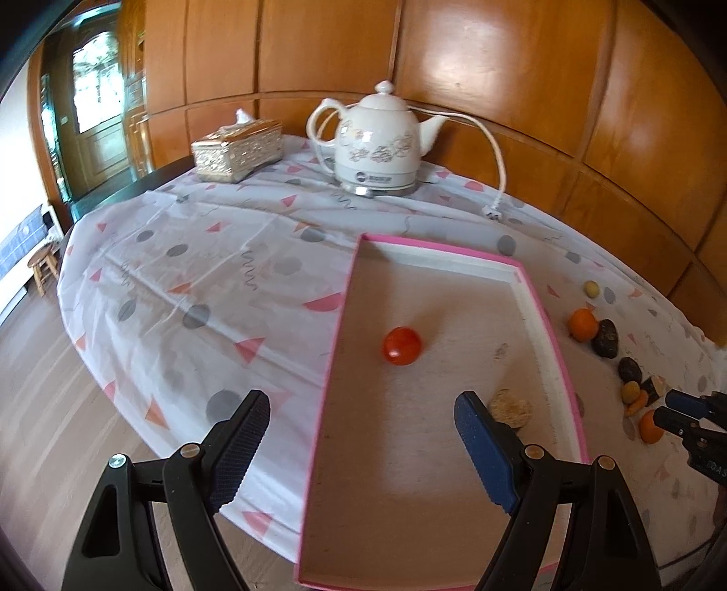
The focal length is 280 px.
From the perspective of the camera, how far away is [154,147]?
83.4 centimetres

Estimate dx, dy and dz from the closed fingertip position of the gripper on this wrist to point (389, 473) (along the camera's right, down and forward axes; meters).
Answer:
(0.018, 0.064, 0.026)

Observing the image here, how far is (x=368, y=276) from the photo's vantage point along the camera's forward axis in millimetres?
279

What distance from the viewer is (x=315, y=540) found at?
12.2 cm

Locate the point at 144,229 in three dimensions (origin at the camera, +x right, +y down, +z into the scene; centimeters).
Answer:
(-35.6, -14.3, 33.9)

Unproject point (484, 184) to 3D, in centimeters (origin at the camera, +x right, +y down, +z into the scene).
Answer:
(23.6, -25.5, 45.7)

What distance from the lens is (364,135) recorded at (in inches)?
14.29

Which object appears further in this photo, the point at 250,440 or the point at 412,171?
the point at 412,171

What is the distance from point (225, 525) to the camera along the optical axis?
0.470ft

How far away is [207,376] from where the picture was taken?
19.1 centimetres

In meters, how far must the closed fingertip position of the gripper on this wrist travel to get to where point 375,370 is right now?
0.078

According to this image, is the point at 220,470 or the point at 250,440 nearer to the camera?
the point at 220,470

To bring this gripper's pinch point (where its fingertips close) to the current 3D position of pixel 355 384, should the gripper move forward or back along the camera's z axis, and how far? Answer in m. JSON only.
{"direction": "forward", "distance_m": 0.068}

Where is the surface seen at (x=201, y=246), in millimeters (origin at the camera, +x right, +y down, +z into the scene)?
(-207, -91, 309)

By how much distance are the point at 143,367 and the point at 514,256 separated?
1.506 feet

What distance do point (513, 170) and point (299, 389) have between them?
52.9 centimetres

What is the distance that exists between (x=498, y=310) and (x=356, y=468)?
208 mm

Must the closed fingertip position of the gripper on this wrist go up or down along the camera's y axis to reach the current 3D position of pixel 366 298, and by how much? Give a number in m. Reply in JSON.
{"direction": "up", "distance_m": 0.052}

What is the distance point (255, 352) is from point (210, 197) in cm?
35.3

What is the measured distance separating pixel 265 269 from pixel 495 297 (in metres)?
0.250

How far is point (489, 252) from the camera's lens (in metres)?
0.348

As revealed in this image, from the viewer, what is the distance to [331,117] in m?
0.476

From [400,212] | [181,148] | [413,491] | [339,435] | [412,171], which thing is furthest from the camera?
[181,148]

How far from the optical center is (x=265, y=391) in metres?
0.189

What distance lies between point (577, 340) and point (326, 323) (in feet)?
0.932

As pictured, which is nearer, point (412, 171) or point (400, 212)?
point (400, 212)

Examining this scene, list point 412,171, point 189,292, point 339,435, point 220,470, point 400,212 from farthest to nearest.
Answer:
point 412,171
point 400,212
point 189,292
point 339,435
point 220,470
